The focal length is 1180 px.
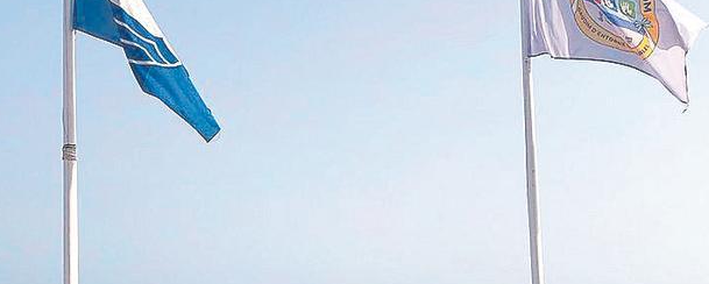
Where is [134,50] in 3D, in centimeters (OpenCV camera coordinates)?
(-143, -60, 786)

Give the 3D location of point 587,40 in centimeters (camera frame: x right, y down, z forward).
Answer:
(195, -85, 974)

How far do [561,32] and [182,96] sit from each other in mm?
3469

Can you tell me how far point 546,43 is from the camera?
32.2 ft

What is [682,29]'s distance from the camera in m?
9.77

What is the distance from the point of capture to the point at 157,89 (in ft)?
25.9

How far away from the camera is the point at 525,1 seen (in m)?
9.92

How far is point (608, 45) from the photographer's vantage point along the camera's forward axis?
967cm

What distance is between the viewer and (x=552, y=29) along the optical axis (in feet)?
32.2

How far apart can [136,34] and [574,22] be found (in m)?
3.79

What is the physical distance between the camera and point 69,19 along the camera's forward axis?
7.94m

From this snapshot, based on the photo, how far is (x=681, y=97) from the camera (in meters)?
9.68

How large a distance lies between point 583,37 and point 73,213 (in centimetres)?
444

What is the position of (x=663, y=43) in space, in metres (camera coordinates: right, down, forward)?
(2.57, -0.82, 9.68)

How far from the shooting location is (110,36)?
25.9 feet
